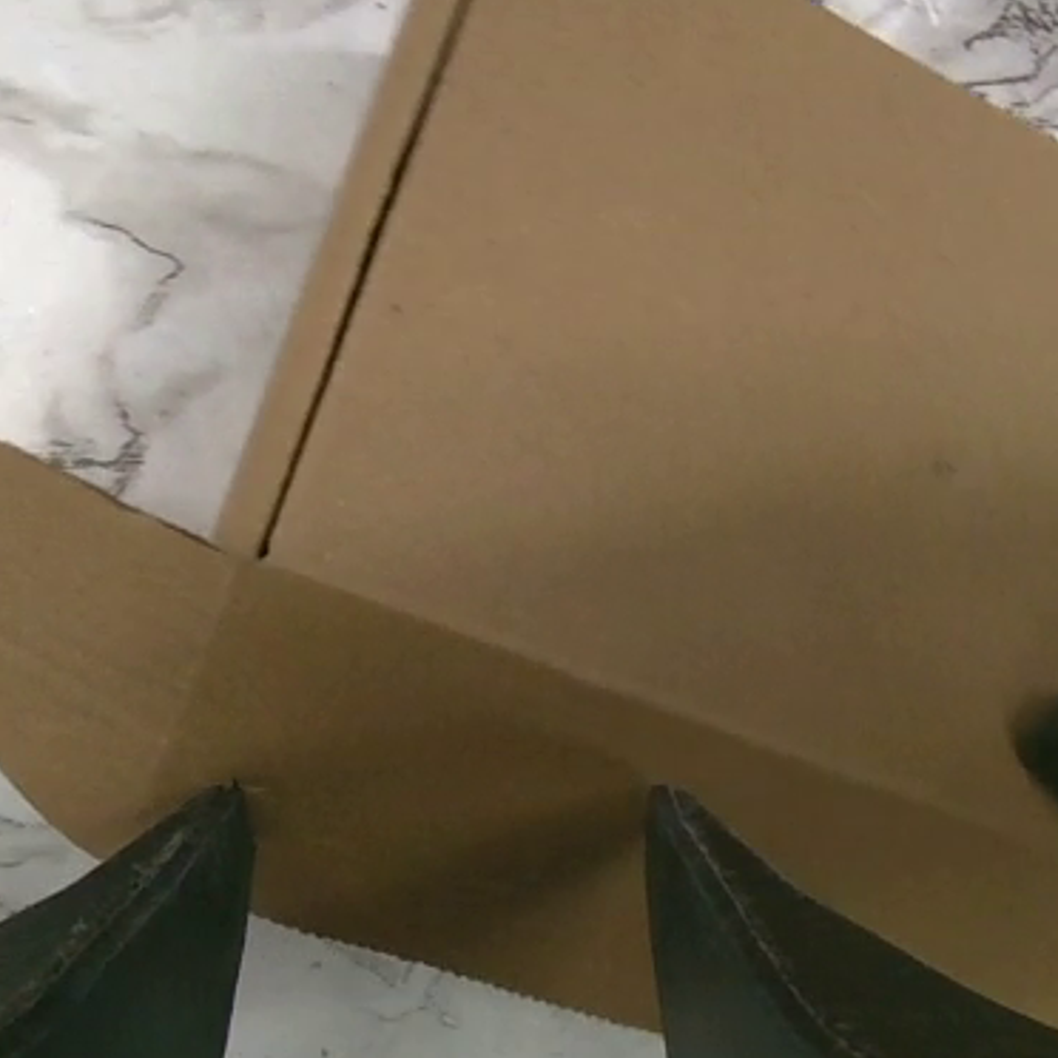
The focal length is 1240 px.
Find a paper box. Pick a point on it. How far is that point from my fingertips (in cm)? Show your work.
Where the fingertips would meet: at (443, 813), depth ≈ 14.9 cm
Paper box: at (780, 408), depth ≈ 15.3 cm
Ahead = object depth − fingertip depth = 15.3 − 14.9 = 0.4 cm
Right of the fingertips ≈ 4.2 cm
Down from the fingertips ≈ -5.0 cm
Distance = √(ahead² + right² + down²) = √(0.4² + 4.2² + (-5.0)²) = 6.5 cm
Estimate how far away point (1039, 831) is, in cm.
16.2
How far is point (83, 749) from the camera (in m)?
0.152
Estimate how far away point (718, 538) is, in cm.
15.1
